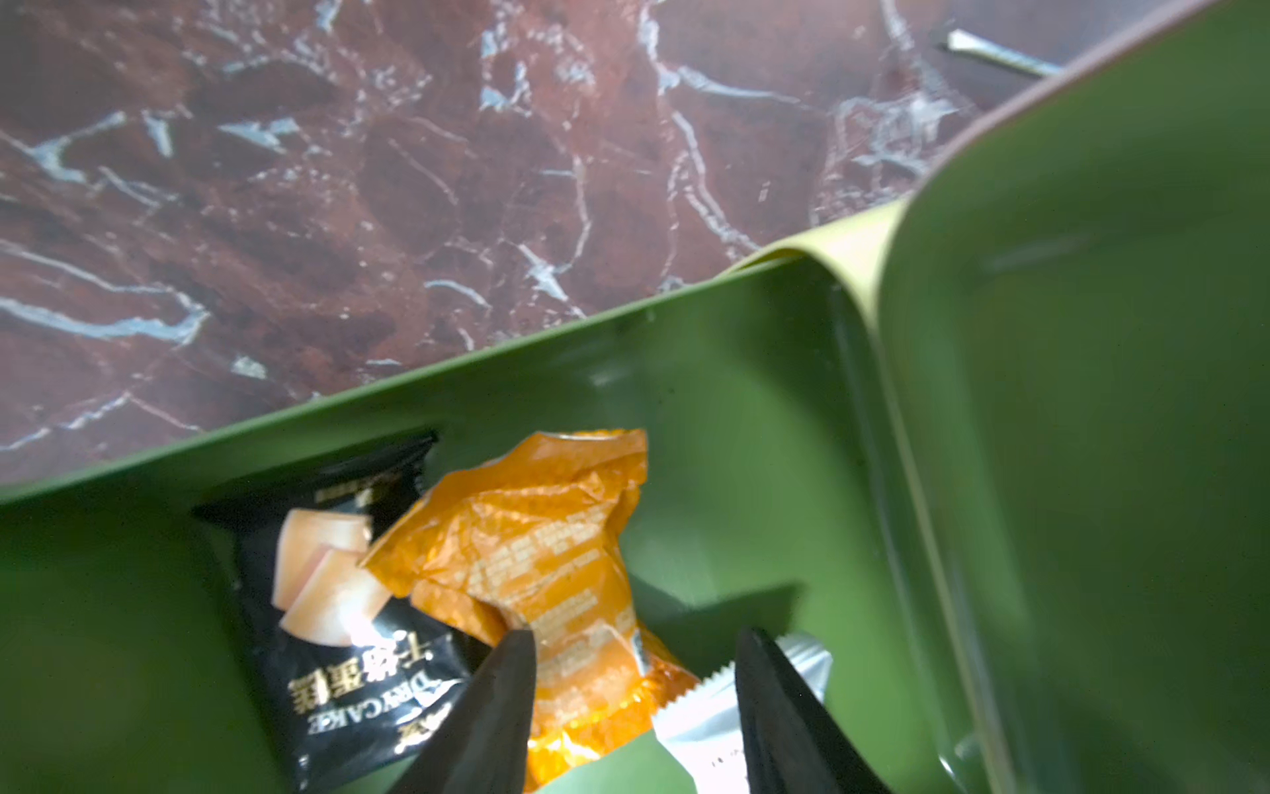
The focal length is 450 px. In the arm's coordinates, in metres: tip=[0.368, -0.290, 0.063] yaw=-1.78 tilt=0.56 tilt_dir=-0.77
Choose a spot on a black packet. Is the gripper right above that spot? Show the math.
Black packet: pixel (354, 704)
Spot straight below the gripper: (617, 619)
Offset right in the image ≈ -0.060 m
Offset up in the image ≈ -0.019 m
Image right, in the arm's axes = (cos(yaw), sin(yaw)) = (cos(-1.78), sin(-1.78)) = (-0.208, -0.978)
Image up, in the arm's axes = (-sin(yaw), cos(yaw)) = (0.978, -0.208)
Move = offset right × image right + offset up × image up = -0.060 × (-0.208, -0.978) + (-0.019) × (0.978, -0.208) = (-0.006, 0.063) m
Target = tip + move = (0.368, -0.290) + (-0.006, 0.063) = (0.362, -0.227) m
Length of the move = √((-0.006)² + 0.063²) = 0.063 m
Lined up (within 0.02 m)? 0.063 ≥ 0.02, so no
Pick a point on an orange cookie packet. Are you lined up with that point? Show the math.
Orange cookie packet: pixel (500, 555)
Spot straight below the gripper: (617, 619)
Offset right in the image ≈ -0.027 m
Offset up in the image ≈ 0.016 m
Image right, in the arm's axes = (cos(yaw), sin(yaw)) = (cos(-1.78), sin(-1.78)) = (-0.208, -0.978)
Image up, in the arm's axes = (-sin(yaw), cos(yaw)) = (0.978, -0.208)
Move = offset right × image right + offset up × image up = -0.027 × (-0.208, -0.978) + 0.016 × (0.978, -0.208) = (0.021, 0.023) m
Target = tip + move = (0.368, -0.290) + (0.021, 0.023) = (0.389, -0.267) m
Length of the move = √(0.021² + 0.023²) = 0.031 m
Lined up (within 0.02 m)? 0.031 ≥ 0.02, so no
